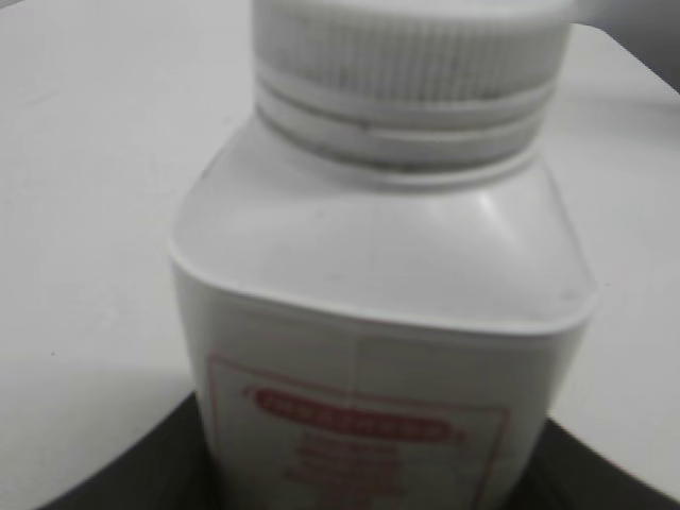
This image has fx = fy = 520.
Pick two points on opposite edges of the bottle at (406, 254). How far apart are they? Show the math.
True span ≈ 17.0 cm
Edges: (172, 254), (581, 254)
Apparent span = 581 - 172 = 409 px
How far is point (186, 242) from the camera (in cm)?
20.9
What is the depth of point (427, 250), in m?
0.217
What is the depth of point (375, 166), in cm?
28.5
